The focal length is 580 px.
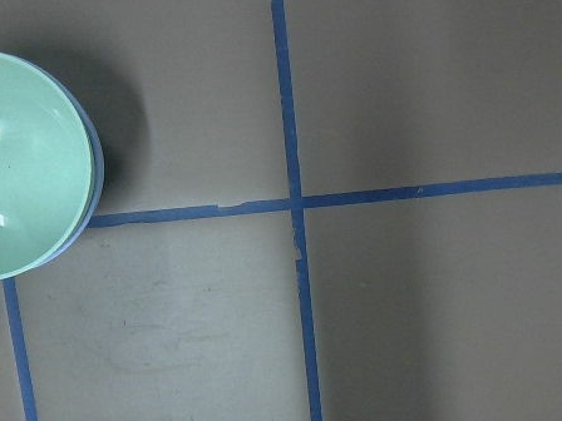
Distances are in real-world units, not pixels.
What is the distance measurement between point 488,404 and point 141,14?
430mm

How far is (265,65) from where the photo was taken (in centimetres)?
46.1

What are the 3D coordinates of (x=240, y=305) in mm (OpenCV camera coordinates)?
(-34, 79, 479)

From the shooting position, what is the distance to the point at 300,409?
488 mm

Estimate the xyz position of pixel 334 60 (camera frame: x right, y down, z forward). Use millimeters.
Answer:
(42, -118, 461)

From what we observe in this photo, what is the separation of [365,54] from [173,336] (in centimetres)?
27.6

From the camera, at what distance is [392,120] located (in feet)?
1.53

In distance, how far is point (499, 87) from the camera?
1.520 ft

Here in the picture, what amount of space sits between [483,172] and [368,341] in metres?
0.17

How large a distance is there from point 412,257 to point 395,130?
10.5 cm

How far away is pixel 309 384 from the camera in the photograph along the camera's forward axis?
19.12 inches

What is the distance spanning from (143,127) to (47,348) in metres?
0.20

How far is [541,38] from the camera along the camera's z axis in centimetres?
46.0

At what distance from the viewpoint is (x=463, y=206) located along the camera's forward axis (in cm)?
47.2

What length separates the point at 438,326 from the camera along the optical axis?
0.48 m

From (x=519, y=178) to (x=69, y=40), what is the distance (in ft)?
1.22

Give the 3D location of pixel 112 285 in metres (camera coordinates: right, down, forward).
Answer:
(-0.137, 0.061, 0.478)

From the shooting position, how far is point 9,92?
423 mm
